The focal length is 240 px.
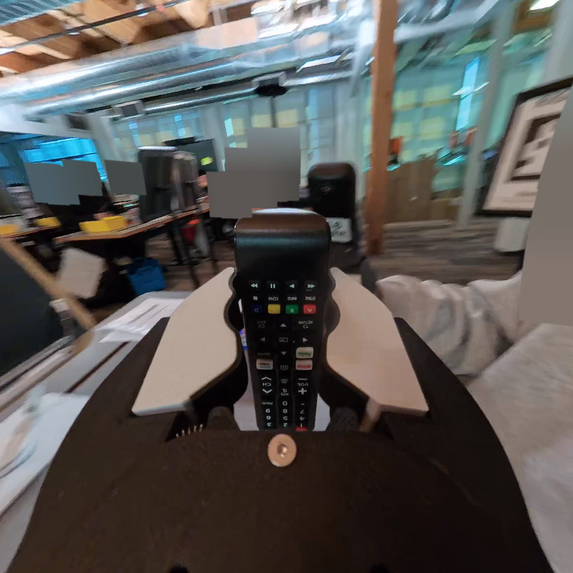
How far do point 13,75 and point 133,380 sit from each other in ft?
24.81

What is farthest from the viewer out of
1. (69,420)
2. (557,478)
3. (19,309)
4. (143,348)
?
(69,420)

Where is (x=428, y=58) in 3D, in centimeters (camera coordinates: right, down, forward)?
(271.1, -435.0, 458.4)

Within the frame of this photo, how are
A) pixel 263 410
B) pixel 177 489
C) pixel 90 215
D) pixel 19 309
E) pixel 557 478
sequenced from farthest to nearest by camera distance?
pixel 90 215, pixel 19 309, pixel 557 478, pixel 263 410, pixel 177 489

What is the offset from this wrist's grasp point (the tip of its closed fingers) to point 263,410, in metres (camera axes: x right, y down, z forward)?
(-0.014, 0.092, 0.017)

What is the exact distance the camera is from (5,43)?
12.202ft

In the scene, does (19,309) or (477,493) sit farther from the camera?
(19,309)

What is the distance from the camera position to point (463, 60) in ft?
13.94

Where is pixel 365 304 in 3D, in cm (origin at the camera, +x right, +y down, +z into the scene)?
(3.2, 0.7, 9.7)

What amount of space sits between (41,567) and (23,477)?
1.713 ft

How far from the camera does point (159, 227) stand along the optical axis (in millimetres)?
2608

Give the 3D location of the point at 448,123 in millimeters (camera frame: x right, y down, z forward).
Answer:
(3314, -3320, 4903)

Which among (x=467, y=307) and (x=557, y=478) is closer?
(x=557, y=478)

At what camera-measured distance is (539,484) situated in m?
0.21

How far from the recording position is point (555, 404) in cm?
23.5

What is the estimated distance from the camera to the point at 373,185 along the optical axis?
2.64 m

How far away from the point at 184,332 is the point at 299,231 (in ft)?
0.20

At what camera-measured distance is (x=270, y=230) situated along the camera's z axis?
105 millimetres

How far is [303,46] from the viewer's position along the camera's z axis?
4056 millimetres

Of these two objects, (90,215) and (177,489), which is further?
(90,215)

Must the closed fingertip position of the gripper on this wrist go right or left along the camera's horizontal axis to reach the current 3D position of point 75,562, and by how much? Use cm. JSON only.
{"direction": "left", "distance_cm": 3.1}

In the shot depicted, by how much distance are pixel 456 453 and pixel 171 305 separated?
0.85 m

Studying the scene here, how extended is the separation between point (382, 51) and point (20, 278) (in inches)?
119.56

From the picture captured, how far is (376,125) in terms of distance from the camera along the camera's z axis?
94.59 inches

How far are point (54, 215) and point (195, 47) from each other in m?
3.38

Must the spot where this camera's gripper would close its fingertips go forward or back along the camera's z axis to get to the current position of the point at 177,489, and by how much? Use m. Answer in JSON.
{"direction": "back", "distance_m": 0.100}

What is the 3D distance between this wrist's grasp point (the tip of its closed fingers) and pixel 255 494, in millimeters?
111
